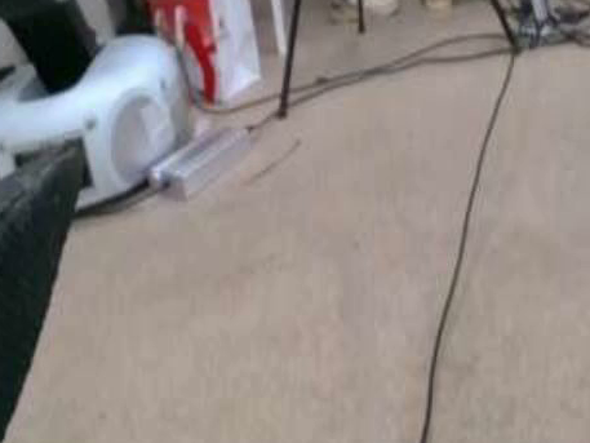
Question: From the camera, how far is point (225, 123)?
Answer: 173.7 centimeters

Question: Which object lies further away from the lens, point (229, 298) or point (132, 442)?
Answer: Point (229, 298)

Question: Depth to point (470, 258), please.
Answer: 108.8 centimeters

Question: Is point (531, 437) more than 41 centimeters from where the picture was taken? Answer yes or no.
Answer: Yes

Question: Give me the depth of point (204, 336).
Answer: 104.6 centimeters

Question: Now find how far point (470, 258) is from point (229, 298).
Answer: 42.1 centimeters

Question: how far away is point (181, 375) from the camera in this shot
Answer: 98.4 centimeters

